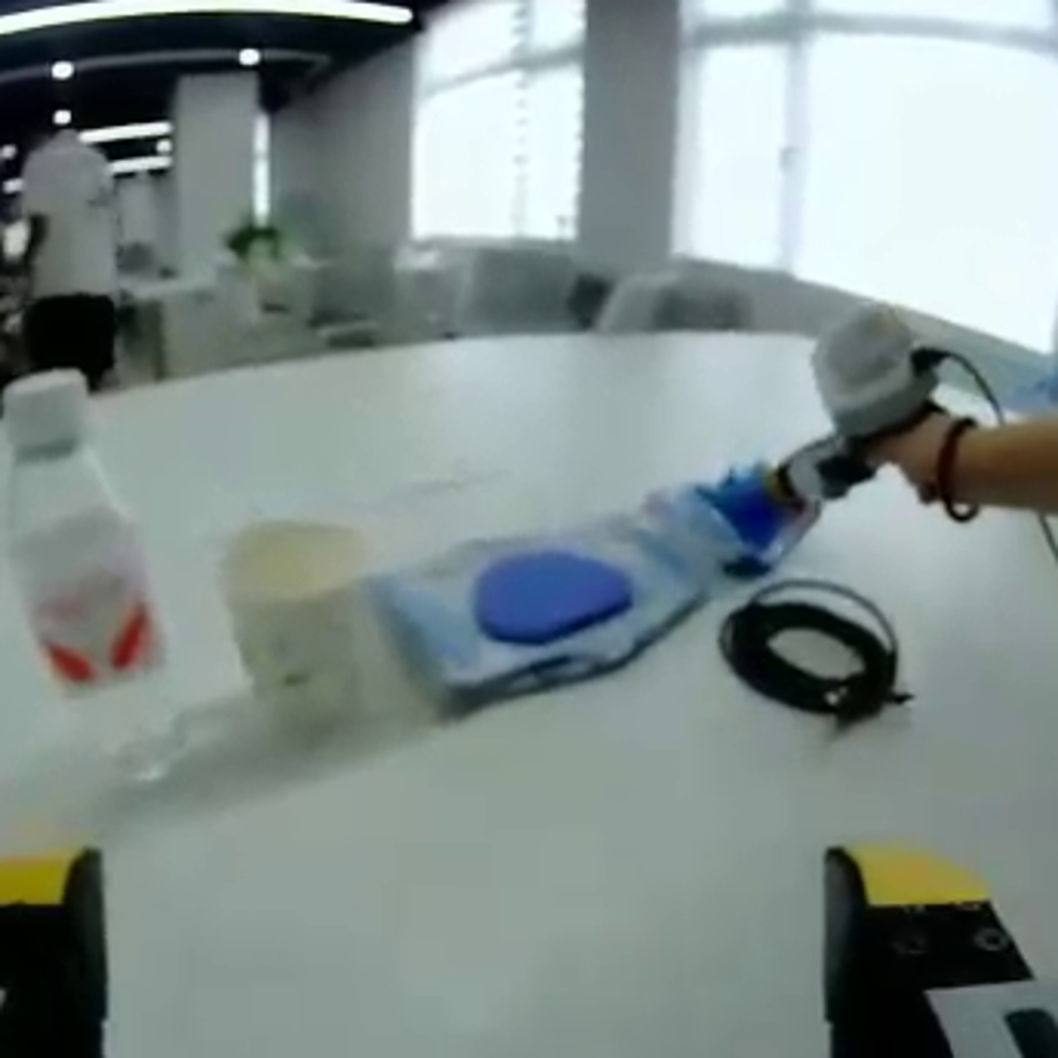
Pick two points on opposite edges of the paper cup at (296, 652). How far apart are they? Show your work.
Actual size ≈ 9.6 cm
Edges: (291, 520), (300, 726)
Size in pixels = √((300 - 291)² + (726 - 520)²) = 206 px
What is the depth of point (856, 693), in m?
0.298
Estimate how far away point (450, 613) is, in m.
0.365
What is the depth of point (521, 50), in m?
2.823
